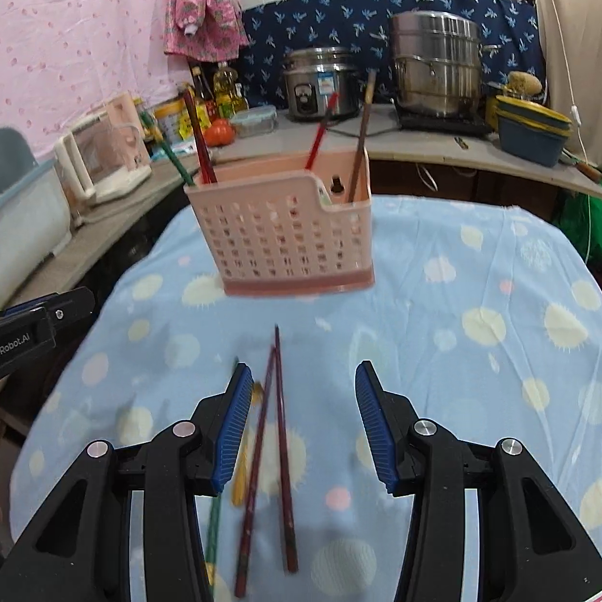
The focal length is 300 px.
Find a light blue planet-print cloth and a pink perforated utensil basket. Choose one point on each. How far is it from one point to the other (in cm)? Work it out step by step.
Light blue planet-print cloth: at (483, 318), depth ≈ 27.7 cm
Pink perforated utensil basket: at (270, 233), depth ≈ 29.8 cm
Offset across the image ≈ 24.0 cm
Depth offset = 29.8 − 27.7 = 2.1 cm
Total distance = √(offset across the image² + depth offset²) = √(24.0² + 2.1²) = 24.1 cm
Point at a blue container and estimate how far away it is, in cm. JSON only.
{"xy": [537, 145], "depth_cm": 49.2}
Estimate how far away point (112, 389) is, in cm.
28.3
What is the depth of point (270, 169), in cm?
31.0
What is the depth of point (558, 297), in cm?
26.6
